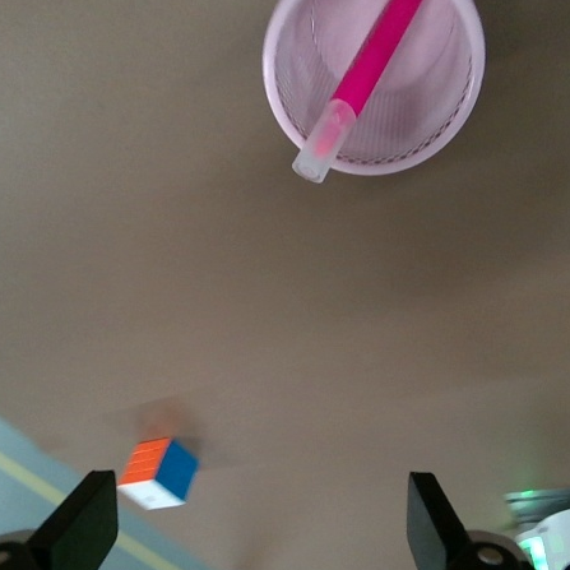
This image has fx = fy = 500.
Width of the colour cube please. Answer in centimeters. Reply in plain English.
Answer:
Close to 8.8 cm.
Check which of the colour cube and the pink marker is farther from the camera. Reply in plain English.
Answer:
The colour cube is farther.
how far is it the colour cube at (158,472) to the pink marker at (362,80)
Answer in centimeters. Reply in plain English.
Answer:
I get 51.8 cm.
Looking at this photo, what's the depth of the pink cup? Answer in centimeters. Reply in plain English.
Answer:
I'd say 21.9 cm.
